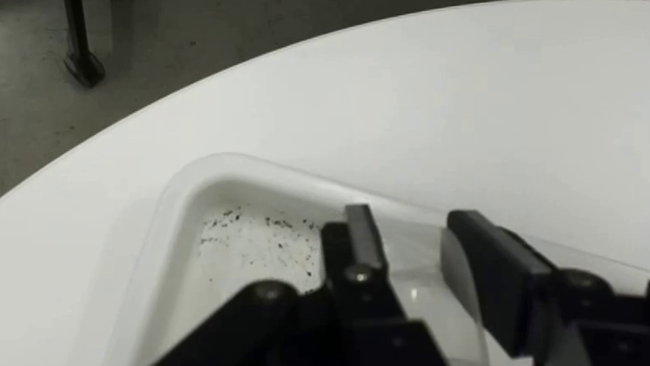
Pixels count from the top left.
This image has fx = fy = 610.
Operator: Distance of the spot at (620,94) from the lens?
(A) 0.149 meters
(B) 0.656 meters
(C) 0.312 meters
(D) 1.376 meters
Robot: C
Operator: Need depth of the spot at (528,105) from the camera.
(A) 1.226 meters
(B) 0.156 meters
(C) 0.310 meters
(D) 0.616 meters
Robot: C
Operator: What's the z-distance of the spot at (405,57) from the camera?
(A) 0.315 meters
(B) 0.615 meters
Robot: A
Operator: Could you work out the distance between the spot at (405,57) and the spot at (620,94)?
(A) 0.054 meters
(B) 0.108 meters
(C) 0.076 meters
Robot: B
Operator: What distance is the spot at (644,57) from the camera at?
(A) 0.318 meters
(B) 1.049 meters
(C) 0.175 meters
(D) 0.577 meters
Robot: A
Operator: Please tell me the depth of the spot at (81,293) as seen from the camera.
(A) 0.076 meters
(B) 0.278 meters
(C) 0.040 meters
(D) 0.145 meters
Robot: B
